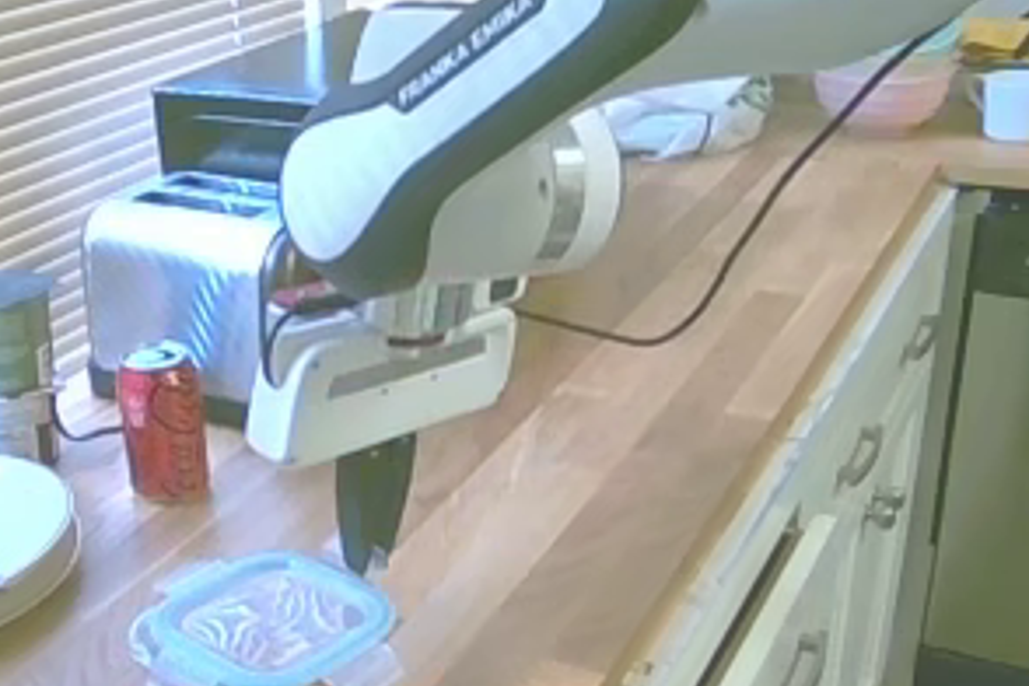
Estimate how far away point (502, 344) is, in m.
0.869
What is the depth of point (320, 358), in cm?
75.6
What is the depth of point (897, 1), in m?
0.488
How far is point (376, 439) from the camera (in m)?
0.818
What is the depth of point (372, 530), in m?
0.861
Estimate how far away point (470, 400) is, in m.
0.871
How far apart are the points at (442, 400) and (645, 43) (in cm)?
36.2
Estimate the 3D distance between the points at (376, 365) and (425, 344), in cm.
3.1
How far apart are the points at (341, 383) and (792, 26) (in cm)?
34.3
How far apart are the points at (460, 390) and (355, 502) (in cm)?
9.6
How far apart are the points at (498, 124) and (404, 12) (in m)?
0.185
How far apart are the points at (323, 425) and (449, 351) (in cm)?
10.9
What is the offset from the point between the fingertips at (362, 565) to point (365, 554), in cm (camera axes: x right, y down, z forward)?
0.2, -0.8, -2.0
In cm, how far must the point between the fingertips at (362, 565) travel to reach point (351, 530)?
3.1
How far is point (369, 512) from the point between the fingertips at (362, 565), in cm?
5.0
